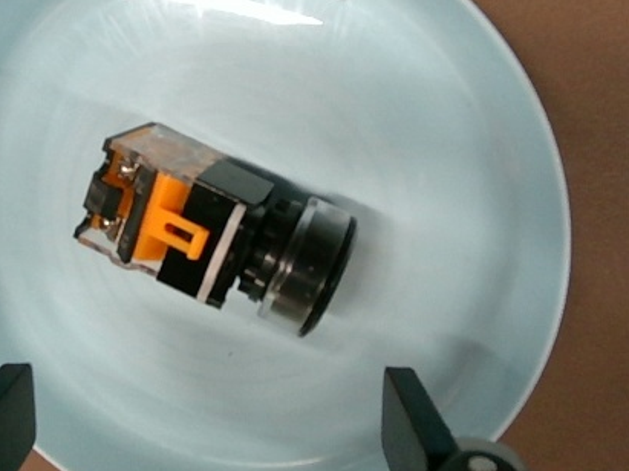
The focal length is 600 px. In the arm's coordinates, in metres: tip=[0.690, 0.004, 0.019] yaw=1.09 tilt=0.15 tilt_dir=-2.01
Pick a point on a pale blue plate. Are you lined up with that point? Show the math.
Pale blue plate: at (259, 23)
Going straight down, the gripper lands at: (222, 366)
Gap right in the picture ~ 0.015 m
Gap up in the picture ~ 0.104 m
Picture right, in the arm's axes = (cos(yaw), sin(yaw)) = (cos(1.09), sin(1.09)) = (0.462, 0.887)
Picture up, in the arm's axes = (-sin(yaw), cos(yaw)) = (-0.887, 0.462)
Move = gap right * picture right + gap up * picture up = 0.015 * (0.462, 0.887) + 0.104 * (-0.887, 0.462) = (-0.085, 0.061) m
Target = tip + move = (0.690, 0.004) + (-0.085, 0.061) = (0.605, 0.065) m
Length of the move = sqrt((-0.085)**2 + 0.061**2) = 0.105 m
Lined up (within 0.02 m)? 0.105 >= 0.02, so no
